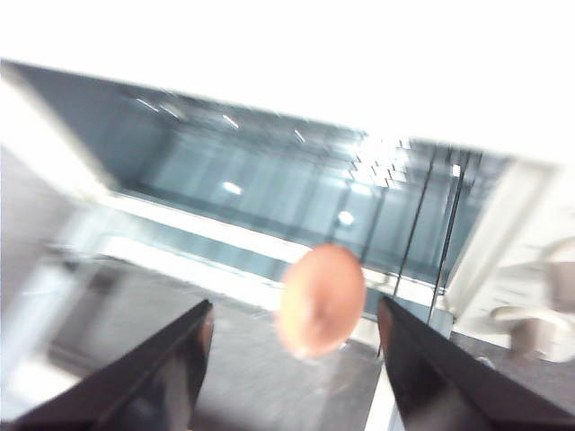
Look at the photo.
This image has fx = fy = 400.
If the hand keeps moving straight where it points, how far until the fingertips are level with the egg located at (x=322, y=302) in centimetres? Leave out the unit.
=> 7.9
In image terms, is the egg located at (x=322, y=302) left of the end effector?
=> No.
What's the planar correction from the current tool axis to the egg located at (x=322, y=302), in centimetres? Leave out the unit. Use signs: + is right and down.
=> 1.4, 4.9
